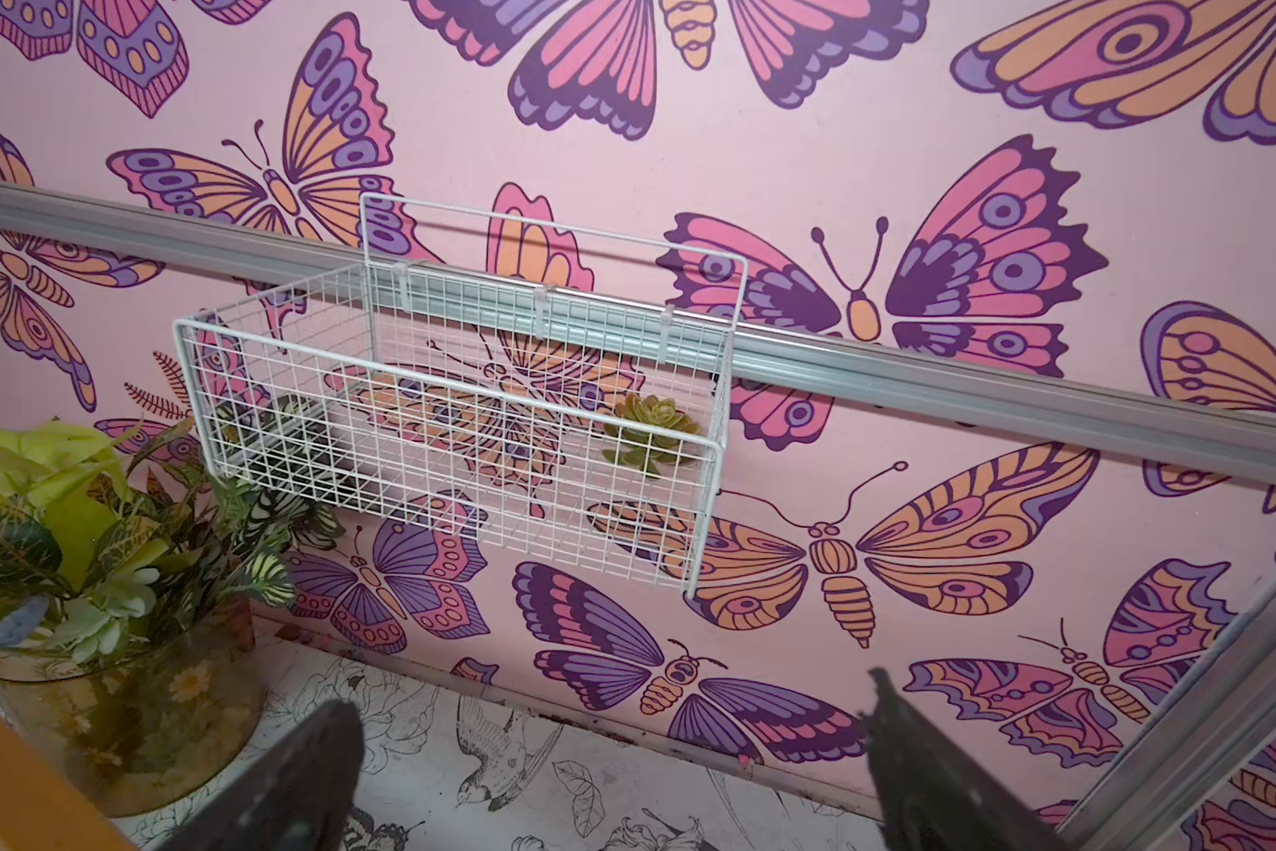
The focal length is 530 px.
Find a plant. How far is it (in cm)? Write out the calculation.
Position in the image: (94, 566)
Opposite edges: (104, 435), (111, 659)
Apparent size = sqrt((111 - 104)^2 + (659 - 435)^2) = 224 px
Real size: about 14.8 cm
Depth = focal length * real size / apparent size = 530 * 14.8 / 224 = 35.0 cm
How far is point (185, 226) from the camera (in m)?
0.401
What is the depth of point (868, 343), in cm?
36.0
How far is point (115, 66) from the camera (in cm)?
39.8
